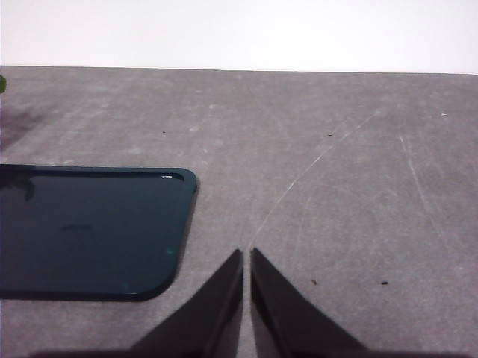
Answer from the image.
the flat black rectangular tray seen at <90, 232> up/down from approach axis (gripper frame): 8 cm down
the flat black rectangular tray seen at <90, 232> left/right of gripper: left
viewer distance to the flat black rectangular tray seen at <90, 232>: 29 cm
